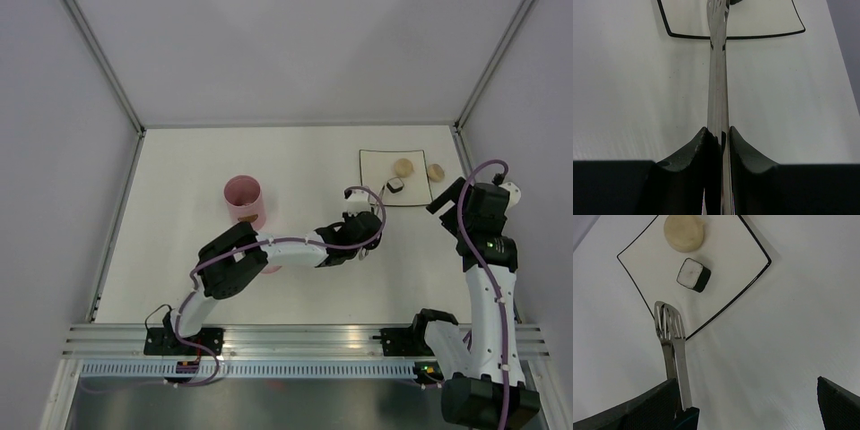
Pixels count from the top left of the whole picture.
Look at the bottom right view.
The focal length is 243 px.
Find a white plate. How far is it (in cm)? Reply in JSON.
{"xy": [726, 255], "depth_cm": 37.0}
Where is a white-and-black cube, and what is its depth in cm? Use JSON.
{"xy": [693, 274], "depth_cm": 36.5}
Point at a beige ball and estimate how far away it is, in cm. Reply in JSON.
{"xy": [684, 228], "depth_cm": 35.8}
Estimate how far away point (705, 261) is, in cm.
38.5
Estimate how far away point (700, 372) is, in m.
0.395
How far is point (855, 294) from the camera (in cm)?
30.9
